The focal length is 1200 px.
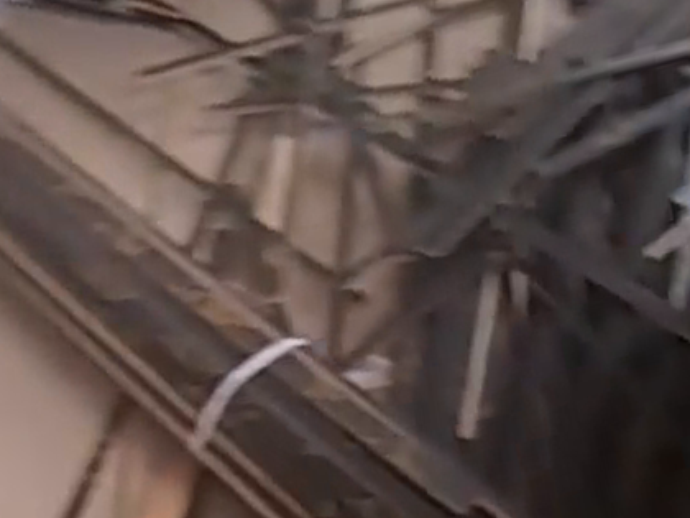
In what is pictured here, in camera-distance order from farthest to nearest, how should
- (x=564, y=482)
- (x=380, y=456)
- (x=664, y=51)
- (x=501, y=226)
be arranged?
(x=664, y=51)
(x=501, y=226)
(x=564, y=482)
(x=380, y=456)

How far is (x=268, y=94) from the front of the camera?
2329mm

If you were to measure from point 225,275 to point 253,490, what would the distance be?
0.41 metres

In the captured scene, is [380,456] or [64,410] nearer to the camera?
[380,456]

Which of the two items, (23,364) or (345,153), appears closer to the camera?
(23,364)

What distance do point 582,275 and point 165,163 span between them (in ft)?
2.30

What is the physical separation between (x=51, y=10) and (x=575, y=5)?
94.0 centimetres

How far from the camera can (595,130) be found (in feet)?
6.15

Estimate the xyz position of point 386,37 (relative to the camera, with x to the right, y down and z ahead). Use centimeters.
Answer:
(7.6, -39.6, 214.4)

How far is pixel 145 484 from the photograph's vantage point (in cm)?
163.0

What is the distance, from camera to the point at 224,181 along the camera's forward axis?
2.03m

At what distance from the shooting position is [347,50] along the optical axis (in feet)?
6.80

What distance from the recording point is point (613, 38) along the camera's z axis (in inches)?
79.94

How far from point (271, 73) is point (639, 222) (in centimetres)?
77.7

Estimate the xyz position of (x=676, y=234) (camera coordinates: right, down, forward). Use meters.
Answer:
(0.513, -0.038, 1.833)

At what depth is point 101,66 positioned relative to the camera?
2.15 m

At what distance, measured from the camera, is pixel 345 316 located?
1.79 meters

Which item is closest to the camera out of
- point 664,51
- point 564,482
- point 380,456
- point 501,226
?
point 380,456

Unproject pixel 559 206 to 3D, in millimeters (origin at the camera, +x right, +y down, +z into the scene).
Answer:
(347, -85, 1922)

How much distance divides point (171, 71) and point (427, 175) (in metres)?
0.50

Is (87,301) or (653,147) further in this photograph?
(653,147)

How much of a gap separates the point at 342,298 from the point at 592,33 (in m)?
0.68

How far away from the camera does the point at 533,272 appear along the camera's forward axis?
180.7 cm
